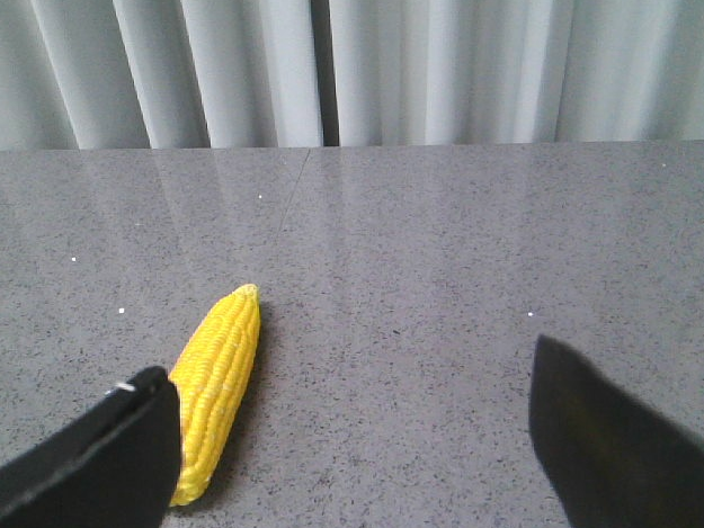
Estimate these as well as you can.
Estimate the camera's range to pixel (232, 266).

514 mm

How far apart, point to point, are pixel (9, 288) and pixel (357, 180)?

367 mm

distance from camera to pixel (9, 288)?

500 mm

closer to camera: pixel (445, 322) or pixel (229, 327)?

pixel (229, 327)

